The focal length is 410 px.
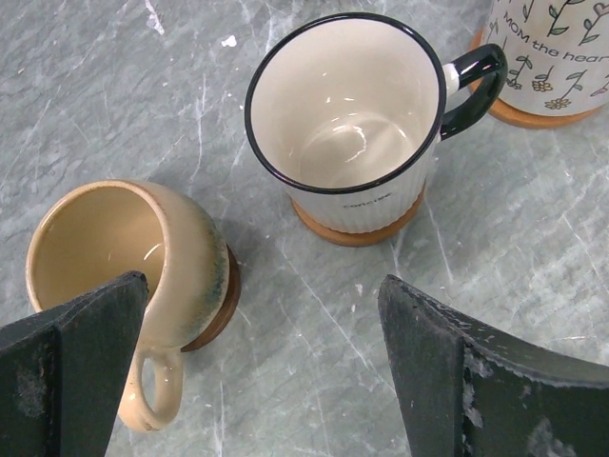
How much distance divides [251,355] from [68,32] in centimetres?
34.0

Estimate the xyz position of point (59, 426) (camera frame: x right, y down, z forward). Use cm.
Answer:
(-5.5, 4.4, 8.7)

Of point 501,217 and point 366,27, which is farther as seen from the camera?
point 501,217

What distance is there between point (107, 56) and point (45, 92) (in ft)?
0.222

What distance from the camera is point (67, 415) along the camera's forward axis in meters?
0.090

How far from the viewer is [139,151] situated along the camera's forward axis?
323mm

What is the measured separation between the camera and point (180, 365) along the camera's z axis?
240mm

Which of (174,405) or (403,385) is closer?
(403,385)

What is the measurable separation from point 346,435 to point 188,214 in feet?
0.529

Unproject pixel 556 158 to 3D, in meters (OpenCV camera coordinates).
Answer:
(0.154, -0.043, 0.262)

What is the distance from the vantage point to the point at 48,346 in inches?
3.25

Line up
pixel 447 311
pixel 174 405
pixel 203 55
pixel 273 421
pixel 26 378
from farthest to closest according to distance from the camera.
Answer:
pixel 203 55 > pixel 273 421 > pixel 174 405 > pixel 447 311 > pixel 26 378

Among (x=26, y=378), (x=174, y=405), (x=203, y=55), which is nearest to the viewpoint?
(x=26, y=378)

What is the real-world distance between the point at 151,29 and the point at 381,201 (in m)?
0.280

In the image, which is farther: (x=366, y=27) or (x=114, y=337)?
(x=366, y=27)

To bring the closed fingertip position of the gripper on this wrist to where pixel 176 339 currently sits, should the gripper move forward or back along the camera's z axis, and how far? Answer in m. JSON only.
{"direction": "forward", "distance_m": 0.067}

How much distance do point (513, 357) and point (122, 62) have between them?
0.375 m

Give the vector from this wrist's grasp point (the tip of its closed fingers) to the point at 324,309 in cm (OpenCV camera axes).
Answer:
(2.9, 3.4, 11.9)

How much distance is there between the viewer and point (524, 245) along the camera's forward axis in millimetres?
254

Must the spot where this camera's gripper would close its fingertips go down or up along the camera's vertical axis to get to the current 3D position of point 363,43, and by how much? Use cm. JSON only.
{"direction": "up", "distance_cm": 10.7}

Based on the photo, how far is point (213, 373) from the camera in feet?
0.889

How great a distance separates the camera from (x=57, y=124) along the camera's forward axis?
0.346 m

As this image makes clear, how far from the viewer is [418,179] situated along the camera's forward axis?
0.202 meters

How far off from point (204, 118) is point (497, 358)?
0.948 ft

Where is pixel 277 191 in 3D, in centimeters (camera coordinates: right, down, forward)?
(-2.0, -2.6, 29.2)

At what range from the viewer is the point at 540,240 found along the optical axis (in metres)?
0.253

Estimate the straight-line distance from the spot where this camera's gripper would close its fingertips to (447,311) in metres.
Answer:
0.067
